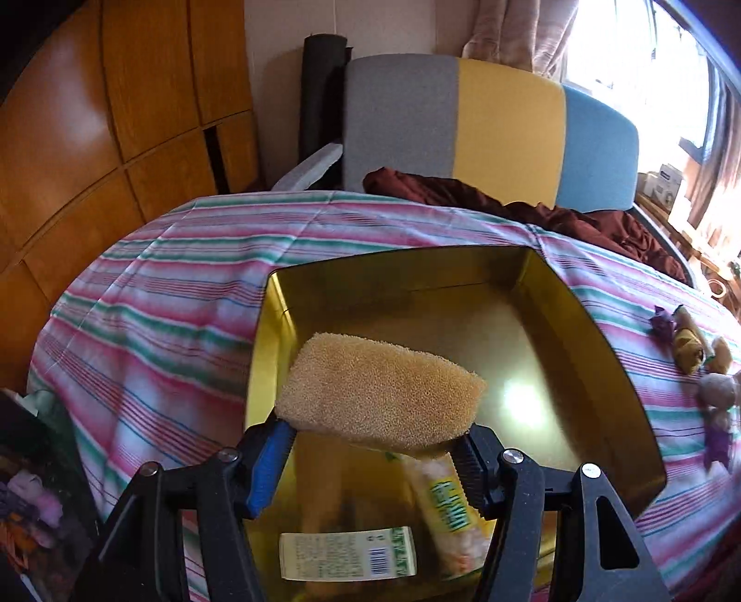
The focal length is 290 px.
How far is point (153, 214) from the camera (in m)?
0.639
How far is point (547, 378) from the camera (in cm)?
21.8
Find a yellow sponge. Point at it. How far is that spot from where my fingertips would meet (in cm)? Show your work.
Where the fingertips would meet: pixel (367, 398), depth ≈ 13.1 cm
Yellow sponge: pixel (382, 396), depth ≈ 9.9 cm
Forward = object depth − fingertip depth = 9.9 − 13.1 = -3.2 cm
Right of the fingertips ≈ 0.5 cm
Down from the fingertips ≈ -0.9 cm
Total distance = √(forward² + right² + down²) = √((-3.2)² + 0.5² + (-0.9)²) = 3.4 cm
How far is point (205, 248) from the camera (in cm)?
38.8
